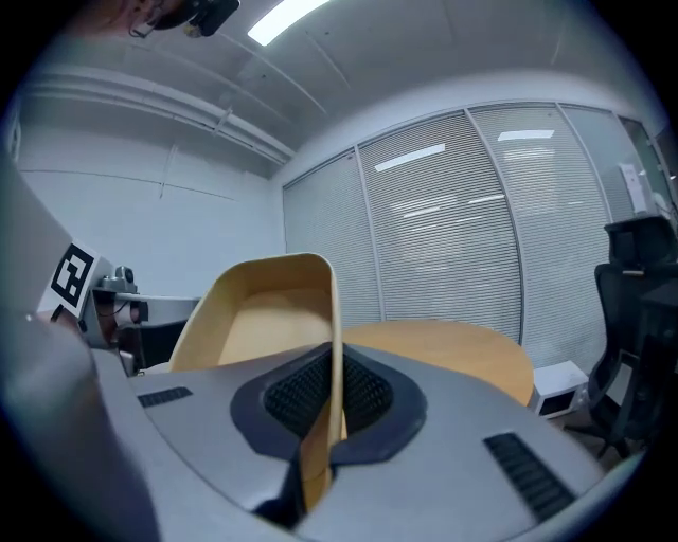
Operator: Say how much deeper the point at (313, 210) sits than the point at (447, 217). [metres] Number only.
Robot: 0.66
Operator: Which has the larger depth value, the point at (288, 241) or the point at (357, 170)?
Robot: point at (288, 241)
Operator: Of the point at (385, 125) and the point at (270, 163), which one is farther from the camera?
Robot: point at (270, 163)
Operator: What's the camera's distance to the point at (433, 252)? [metres] Number only.
Robot: 1.08
Operator: How far does the point at (433, 252) sit from the point at (288, 241)? [metres] Number only.
Robot: 1.54
